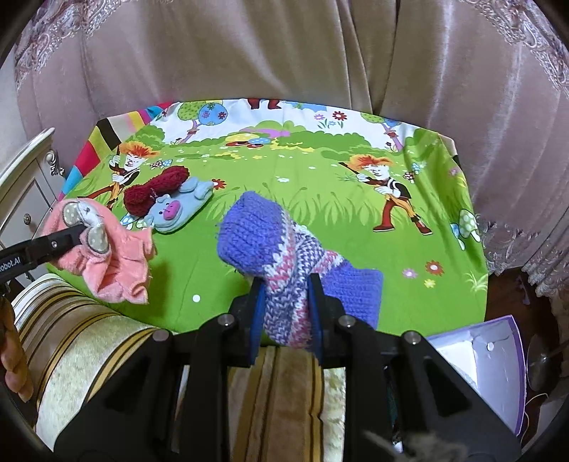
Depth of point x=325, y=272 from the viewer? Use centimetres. 13.3 cm
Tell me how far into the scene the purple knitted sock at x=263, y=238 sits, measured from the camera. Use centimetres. 10.7 cm
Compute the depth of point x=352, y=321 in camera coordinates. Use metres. 0.076 m
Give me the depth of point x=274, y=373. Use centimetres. 14.7 cm
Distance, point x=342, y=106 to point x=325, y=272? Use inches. 24.3 in
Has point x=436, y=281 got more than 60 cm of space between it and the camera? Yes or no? no
